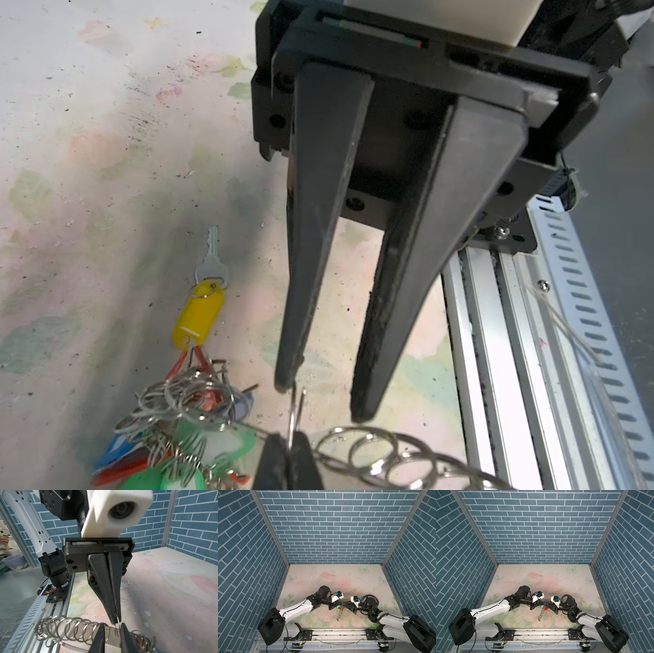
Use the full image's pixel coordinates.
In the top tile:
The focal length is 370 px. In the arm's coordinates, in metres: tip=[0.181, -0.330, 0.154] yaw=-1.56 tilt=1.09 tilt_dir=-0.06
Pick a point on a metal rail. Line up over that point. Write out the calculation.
Metal rail: pixel (572, 329)
Where the gripper would land: (248, 489)
Offset right in the image: about 0.247 m
Offset up in the image: about 0.094 m
Image right, in the arm's axes = (cos(yaw), sin(yaw)) = (cos(-1.56), sin(-1.56)) = (0.011, -1.000)
Image up, in the arm's axes = (-sin(yaw), cos(yaw)) = (1.000, 0.011)
Move = offset right * image right + offset up * image up = 0.247 * (0.011, -1.000) + 0.094 * (1.000, 0.011) = (0.097, -0.246) m
New position = tip + move = (0.181, -0.330) + (0.097, -0.246) = (0.278, -0.576) m
Distance to move = sqrt(0.097^2 + (-0.246)^2) = 0.264 m
Lined up before moving (within 0.02 m)? 0.264 >= 0.02, so no
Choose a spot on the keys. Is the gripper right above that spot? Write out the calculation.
Keys: pixel (198, 309)
Where the gripper would land: (248, 489)
Offset right in the image: about -0.039 m
Offset up in the image: about 0.096 m
Image right, in the arm's axes = (cos(yaw), sin(yaw)) = (cos(-1.56), sin(-1.56)) = (0.011, -1.000)
Image up, in the arm's axes = (-sin(yaw), cos(yaw)) = (1.000, 0.011)
Move = offset right * image right + offset up * image up = -0.039 * (0.011, -1.000) + 0.096 * (1.000, 0.011) = (0.096, 0.040) m
New position = tip + move = (0.181, -0.330) + (0.096, 0.040) = (0.277, -0.290) m
Distance to move = sqrt(0.096^2 + 0.040^2) = 0.104 m
Lined up (within 0.02 m)? 0.104 >= 0.02, so no
